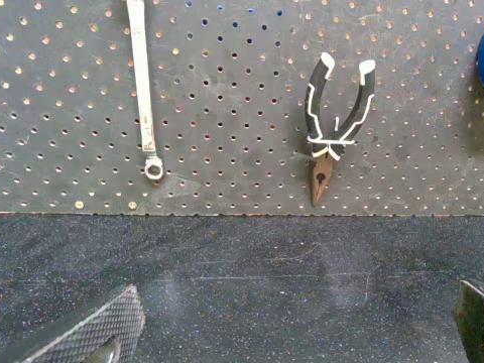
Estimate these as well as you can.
> For the fingers to point straight at the wrench, how much horizontal and vertical travel is needed in centimetres? A rough figure will do. Reply in plain English.
You point straight at the wrench after moving 15 centimetres to the left and 5 centimetres up.
> Would you say the pegboard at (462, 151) is less than 47 centimetres from the gripper's fingertips? Answer yes or no.
yes
> Along the gripper's pointing direction, would the pliers lie beyond a 50 centimetres advance? Answer yes or no.
no
> To grab the pliers, do I steer left or right? Reply in plain English.
In the photo, the pliers are found to the right of the gripper.
